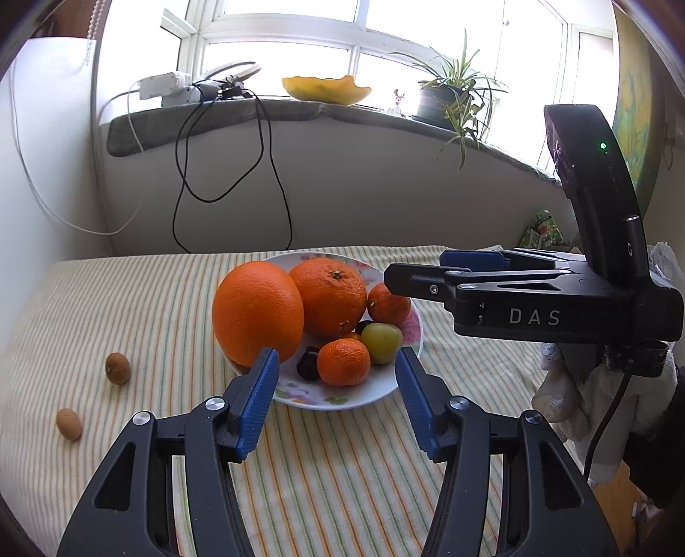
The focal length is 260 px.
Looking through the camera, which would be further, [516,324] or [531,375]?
[531,375]

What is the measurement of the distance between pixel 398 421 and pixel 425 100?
0.640 meters

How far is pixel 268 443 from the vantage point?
0.155 meters

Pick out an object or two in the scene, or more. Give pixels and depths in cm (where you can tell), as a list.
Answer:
- floral white plate [368,396]: 16.8 cm
- green packet [544,232]: 64.3 cm
- potted plant [445,103]
- green plum [381,343]: 19.3 cm
- striped cloth [326,471]: 14.4 cm

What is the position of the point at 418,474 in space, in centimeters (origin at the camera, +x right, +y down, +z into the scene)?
(5.8, 13.5, 14.6)

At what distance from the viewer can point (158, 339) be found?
20.1 centimetres

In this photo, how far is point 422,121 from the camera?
0.513 metres

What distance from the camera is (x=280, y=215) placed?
20.23 inches

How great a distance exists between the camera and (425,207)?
58.1 cm

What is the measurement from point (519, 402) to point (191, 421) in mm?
271

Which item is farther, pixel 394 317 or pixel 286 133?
pixel 286 133

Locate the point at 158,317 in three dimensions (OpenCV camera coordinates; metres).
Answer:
(-0.179, 0.033, 0.219)

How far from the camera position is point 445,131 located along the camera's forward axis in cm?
46.6

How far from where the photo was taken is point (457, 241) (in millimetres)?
677

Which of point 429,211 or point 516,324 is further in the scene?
point 429,211

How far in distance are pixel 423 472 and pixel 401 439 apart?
0.106 ft

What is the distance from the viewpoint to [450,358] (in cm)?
23.9

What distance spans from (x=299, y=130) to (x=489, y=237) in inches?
24.15
